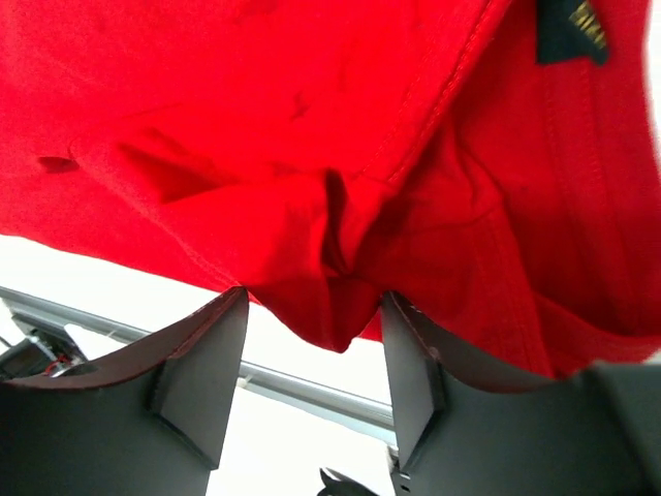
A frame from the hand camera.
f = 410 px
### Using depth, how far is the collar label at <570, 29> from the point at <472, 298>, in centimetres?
approx. 8.2 cm

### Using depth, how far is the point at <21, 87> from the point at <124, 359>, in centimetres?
approx. 20.5 cm

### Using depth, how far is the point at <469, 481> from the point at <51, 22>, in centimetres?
approx. 20.8 cm

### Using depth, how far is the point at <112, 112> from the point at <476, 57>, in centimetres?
approx. 16.4 cm

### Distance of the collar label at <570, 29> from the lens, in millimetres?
approx. 89 mm

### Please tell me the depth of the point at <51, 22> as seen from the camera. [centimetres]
approx. 15.9 cm

